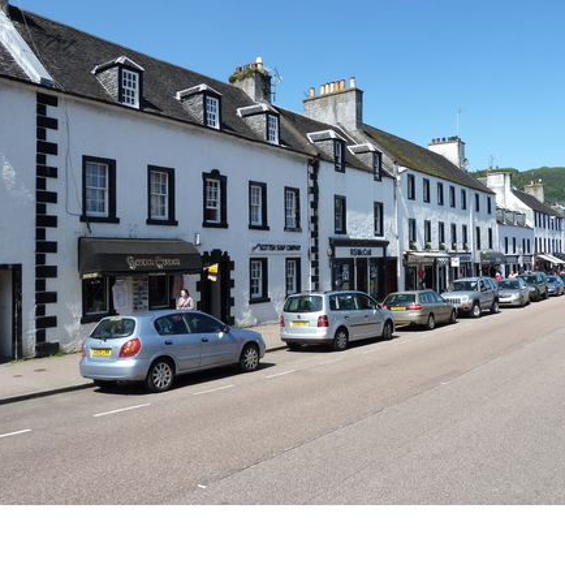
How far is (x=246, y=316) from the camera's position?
2101 cm

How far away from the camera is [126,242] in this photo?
16009 mm

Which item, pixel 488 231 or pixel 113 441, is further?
pixel 488 231

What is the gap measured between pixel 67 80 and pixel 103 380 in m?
9.08

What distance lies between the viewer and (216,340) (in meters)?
12.3

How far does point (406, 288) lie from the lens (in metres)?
32.7

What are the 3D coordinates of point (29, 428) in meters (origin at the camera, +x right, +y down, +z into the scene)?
(-3.74, 2.15, 8.56)

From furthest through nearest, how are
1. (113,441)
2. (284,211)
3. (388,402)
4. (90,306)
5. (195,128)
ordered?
(284,211), (195,128), (90,306), (388,402), (113,441)

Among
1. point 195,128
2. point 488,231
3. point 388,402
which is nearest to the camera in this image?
point 388,402

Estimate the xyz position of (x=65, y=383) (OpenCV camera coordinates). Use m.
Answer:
(-4.40, 2.04, 11.73)

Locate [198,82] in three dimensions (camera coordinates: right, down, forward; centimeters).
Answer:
(-337, -803, 2245)

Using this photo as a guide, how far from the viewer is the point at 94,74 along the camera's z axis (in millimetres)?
16954

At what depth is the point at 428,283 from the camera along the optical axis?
3555cm

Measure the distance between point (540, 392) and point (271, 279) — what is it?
1333 cm

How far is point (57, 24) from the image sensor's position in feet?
59.3

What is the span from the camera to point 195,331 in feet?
39.3

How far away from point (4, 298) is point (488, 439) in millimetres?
11893

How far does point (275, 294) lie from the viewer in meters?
22.5

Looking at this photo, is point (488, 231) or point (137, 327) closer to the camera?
point (137, 327)

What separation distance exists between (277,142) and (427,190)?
15679mm

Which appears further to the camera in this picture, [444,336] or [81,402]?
[444,336]

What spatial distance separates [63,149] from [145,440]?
10081 millimetres

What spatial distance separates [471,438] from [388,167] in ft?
86.2
